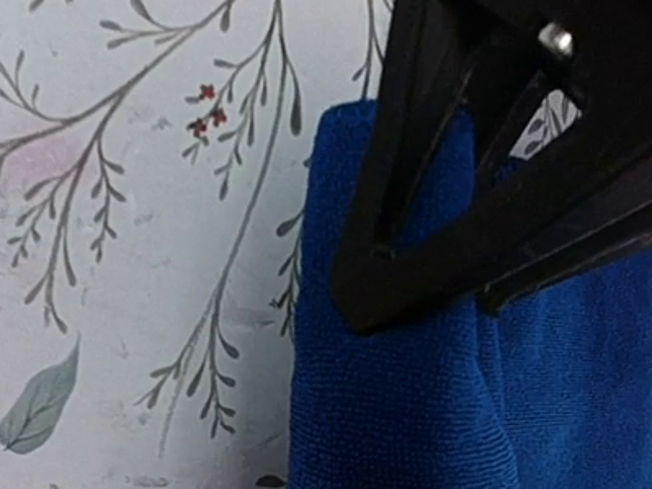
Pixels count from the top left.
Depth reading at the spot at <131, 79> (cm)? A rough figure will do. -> 11 centimeters.
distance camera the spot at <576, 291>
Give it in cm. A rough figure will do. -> 17 centimeters.
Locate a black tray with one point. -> Not in this picture.
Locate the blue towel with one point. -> <386, 408>
